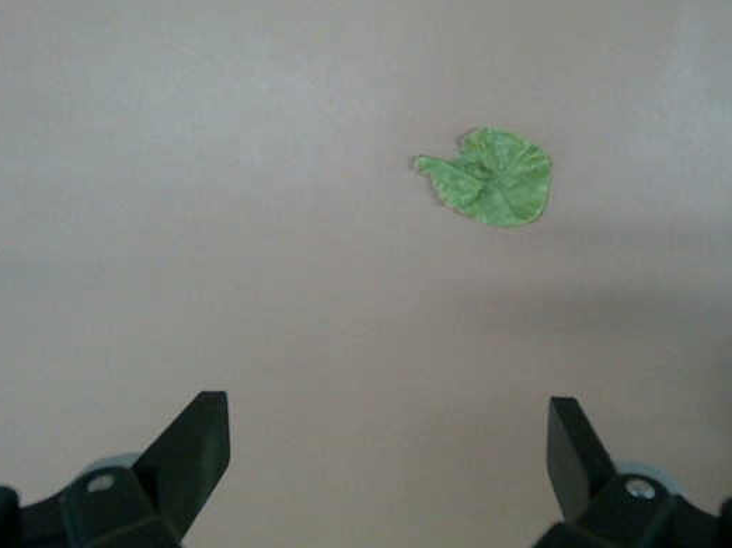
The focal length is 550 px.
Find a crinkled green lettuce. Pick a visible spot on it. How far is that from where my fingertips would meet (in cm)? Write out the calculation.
Where the fingertips would meet: at (389, 423), depth ≈ 16.4 cm
Crinkled green lettuce: at (495, 182), depth ≈ 59.9 cm
Forward = object depth - fingertip depth = 59.9 - 16.4 = 43.5 cm
Right of the fingertips ≈ 8.9 cm
Down from the fingertips ≈ -10.1 cm
Total distance = √(forward² + right² + down²) = √(43.5² + 8.9² + (-10.1)²) = 45.5 cm
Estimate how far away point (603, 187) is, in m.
0.60
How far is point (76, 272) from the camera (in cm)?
61.3
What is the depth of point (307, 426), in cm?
63.2
